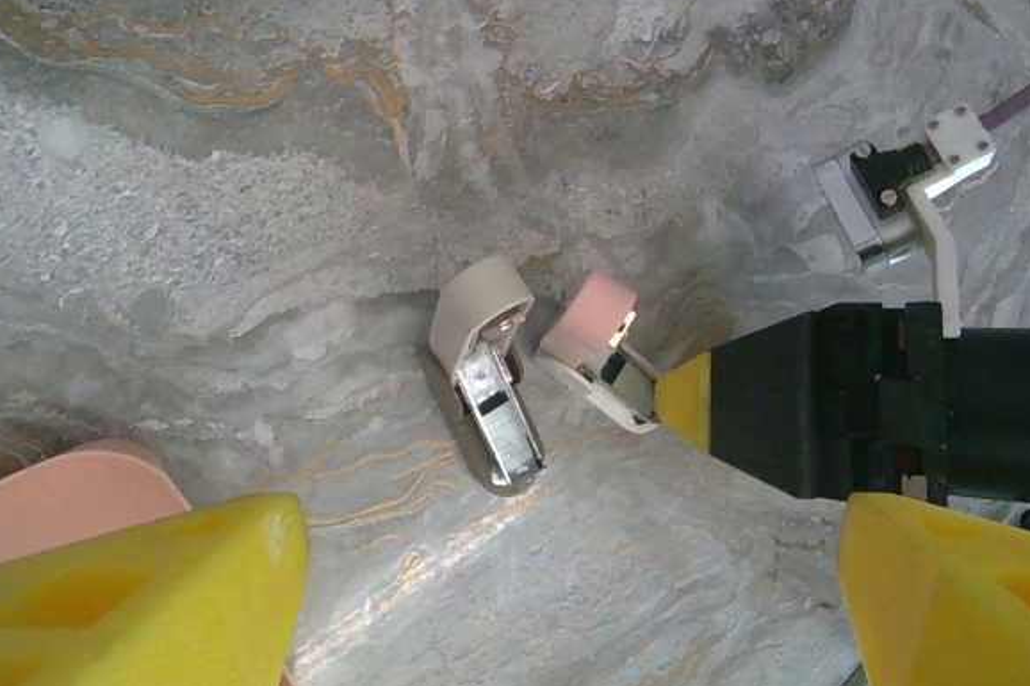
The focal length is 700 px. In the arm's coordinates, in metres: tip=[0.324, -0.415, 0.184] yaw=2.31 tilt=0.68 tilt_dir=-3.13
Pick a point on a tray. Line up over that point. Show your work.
Tray: pixel (56, 487)
Spot straight below the gripper: (346, 391)
Error right in the picture ≈ -0.082 m
Error up in the picture ≈ -0.021 m
Picture right, in the arm's axes = (cos(yaw), sin(yaw)) = (cos(2.31), sin(2.31)) = (-0.674, 0.739)
Picture up, in the arm's axes = (-sin(yaw), cos(yaw)) = (-0.739, -0.674)
Move = error right × picture right + error up × picture up = -0.082 × (-0.674, 0.739) + (-0.021) × (-0.739, -0.674) = (0.071, -0.046) m
Goal = tip + move = (0.324, -0.415) + (0.071, -0.046) = (0.395, -0.461) m
Length of the move = √(0.071² + (-0.046)²) = 0.085 m
Already lined up (within 0.02 m)? 0.085 ≥ 0.02, so no
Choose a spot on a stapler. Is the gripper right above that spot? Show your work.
Stapler: pixel (492, 387)
Spot straight below the gripper: (346, 391)
Error right in the picture ≈ 0.045 m
Error up in the picture ≈ 0.001 m
Picture right, in the arm's axes = (cos(yaw), sin(yaw)) = (cos(2.31), sin(2.31)) = (-0.674, 0.739)
Picture up, in the arm's axes = (-sin(yaw), cos(yaw)) = (-0.739, -0.674)
Move = error right × picture right + error up × picture up = 0.045 × (-0.674, 0.739) + 0.001 × (-0.739, -0.674) = (-0.031, 0.033) m
Goal = tip + move = (0.324, -0.415) + (-0.031, 0.033) = (0.293, -0.382) m
Length of the move = √((-0.031)² + 0.033²) = 0.045 m
Lined up (within 0.02 m)? 0.045 ≥ 0.02, so no
